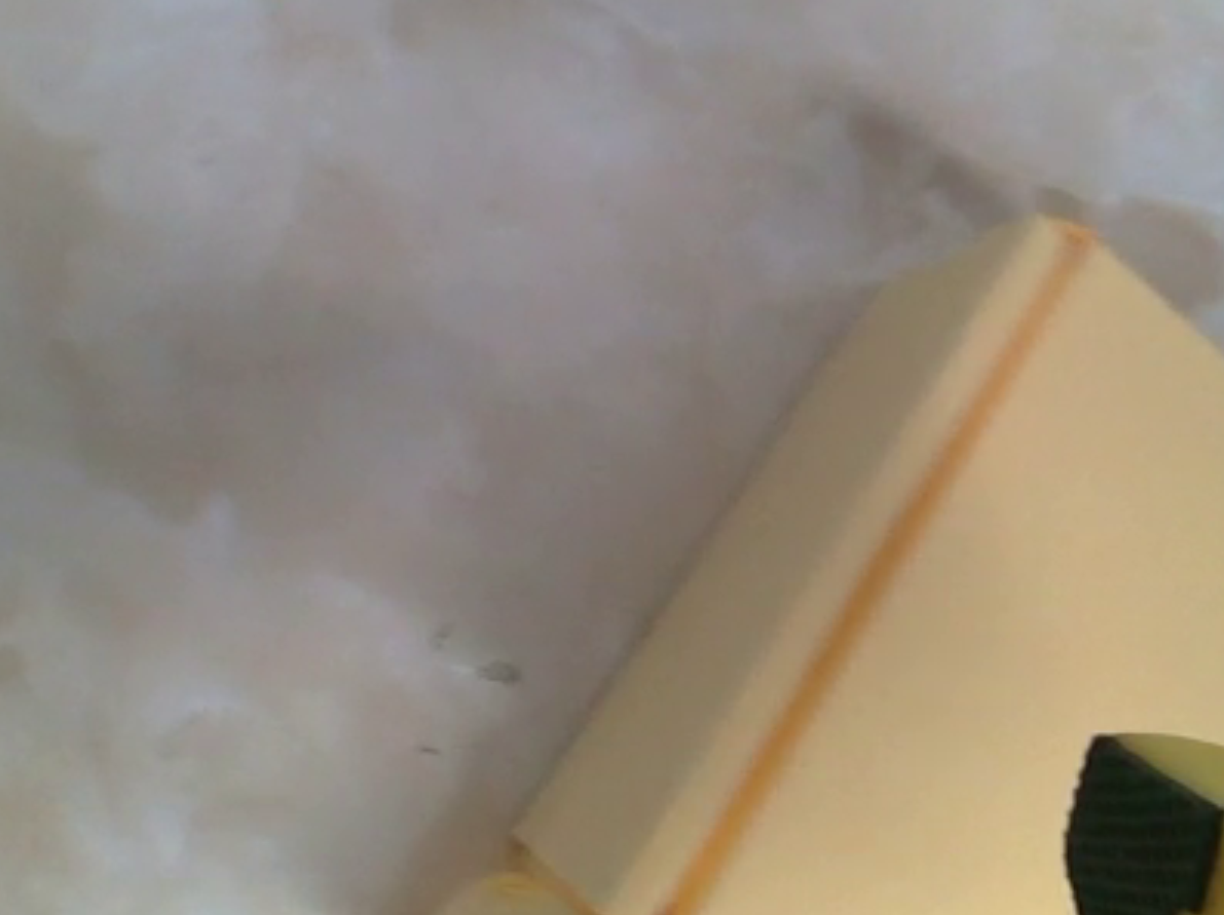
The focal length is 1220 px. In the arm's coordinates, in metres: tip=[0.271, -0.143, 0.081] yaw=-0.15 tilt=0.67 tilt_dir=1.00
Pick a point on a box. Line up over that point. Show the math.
Box: pixel (1089, 617)
Spot straight below the gripper: (354, 677)
Error right in the picture: about 0.078 m
Error up in the picture: about 0.010 m
Picture right, in the arm's axes = (cos(yaw), sin(yaw)) = (cos(-0.15), sin(-0.15)) = (0.989, -0.149)
Picture up, in the arm's axes = (-sin(yaw), cos(yaw)) = (0.149, 0.989)
Move = error right * picture right + error up * picture up = 0.078 * (0.989, -0.149) + 0.010 * (0.149, 0.989) = (0.079, -0.002) m
Target = tip + move = (0.271, -0.143) + (0.079, -0.002) = (0.350, -0.145) m
Length of the move = sqrt(0.079^2 + (-0.002)^2) = 0.079 m
Lined up before the move (within 0.02 m)? 0.079 >= 0.02, so no
